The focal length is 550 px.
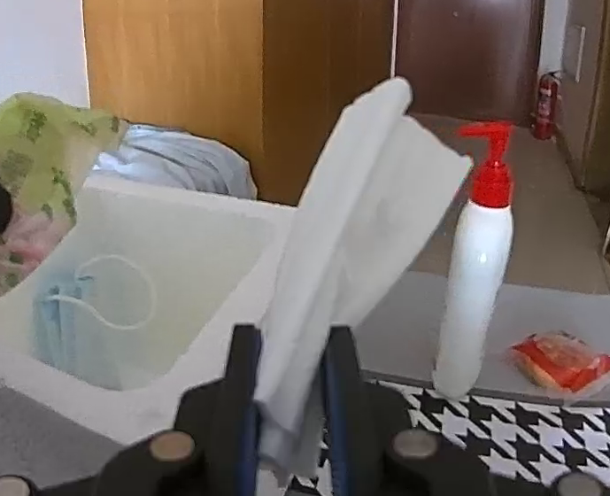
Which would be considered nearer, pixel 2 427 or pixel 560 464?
pixel 2 427

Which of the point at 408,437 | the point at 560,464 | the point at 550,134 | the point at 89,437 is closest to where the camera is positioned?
the point at 408,437

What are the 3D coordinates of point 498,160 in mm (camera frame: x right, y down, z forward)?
(122, -53, 324)

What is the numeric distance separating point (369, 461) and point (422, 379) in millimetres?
346

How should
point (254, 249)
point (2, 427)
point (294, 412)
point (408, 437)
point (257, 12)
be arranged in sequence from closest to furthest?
point (408, 437) → point (294, 412) → point (2, 427) → point (254, 249) → point (257, 12)

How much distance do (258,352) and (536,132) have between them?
12.164ft

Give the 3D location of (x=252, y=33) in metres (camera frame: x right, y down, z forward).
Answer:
(-0.135, -0.556, 1.329)

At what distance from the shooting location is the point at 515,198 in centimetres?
252.5

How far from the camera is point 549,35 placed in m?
3.236

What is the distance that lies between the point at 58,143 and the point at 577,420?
14.97 inches

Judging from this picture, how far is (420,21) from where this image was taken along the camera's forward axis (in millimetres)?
3460

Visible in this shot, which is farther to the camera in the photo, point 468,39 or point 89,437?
point 468,39

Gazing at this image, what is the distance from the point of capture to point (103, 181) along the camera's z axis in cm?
32.3

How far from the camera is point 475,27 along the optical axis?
337.2 centimetres

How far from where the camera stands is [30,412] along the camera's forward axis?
0.542ft

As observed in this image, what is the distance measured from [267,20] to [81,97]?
636 millimetres

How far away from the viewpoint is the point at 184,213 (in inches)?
11.87

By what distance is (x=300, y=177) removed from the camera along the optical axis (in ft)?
6.189

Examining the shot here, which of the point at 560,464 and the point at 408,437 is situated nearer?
the point at 408,437

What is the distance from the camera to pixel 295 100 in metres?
1.693

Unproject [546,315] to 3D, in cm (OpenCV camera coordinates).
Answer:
(22.6, 6.7, 47.1)

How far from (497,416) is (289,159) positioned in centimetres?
143.1

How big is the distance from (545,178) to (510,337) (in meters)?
2.635
